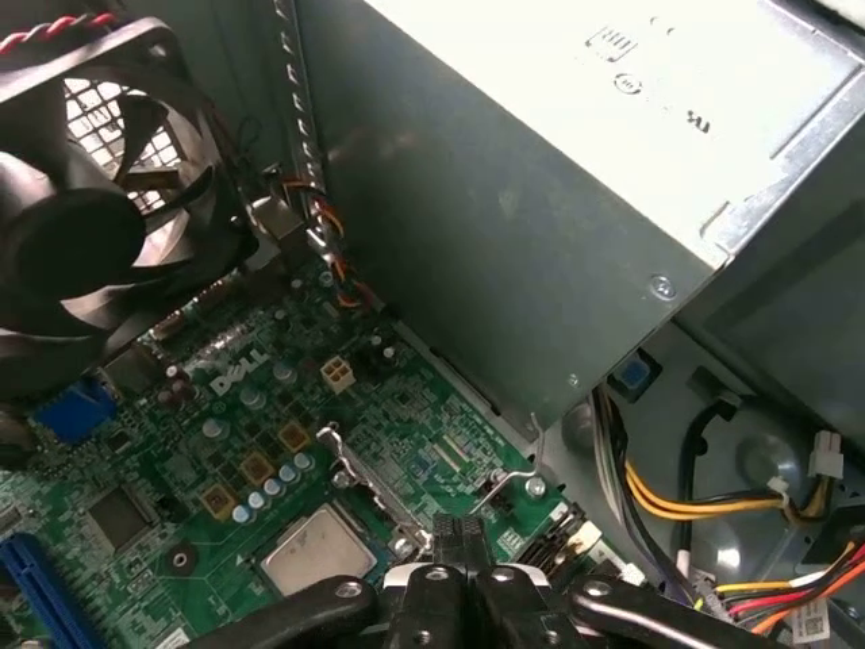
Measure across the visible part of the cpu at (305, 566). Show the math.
Actual size ≈ 3.3 cm
Edge pixels: (277, 588), (353, 532)
Apparent size = √((353 - 277)² + (588 - 532)²) = 94 px
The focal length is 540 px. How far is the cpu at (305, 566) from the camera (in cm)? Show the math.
Distance = focal length · actual size / apparent size = 540 · 3.3 / 94 = 19.0 cm
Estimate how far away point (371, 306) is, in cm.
25.3
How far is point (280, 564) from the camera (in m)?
0.198
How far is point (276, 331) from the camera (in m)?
0.242
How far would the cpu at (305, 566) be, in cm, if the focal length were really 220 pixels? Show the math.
Distance = focal length · actual size / apparent size = 220 · 3.3 / 94 = 7.7 cm
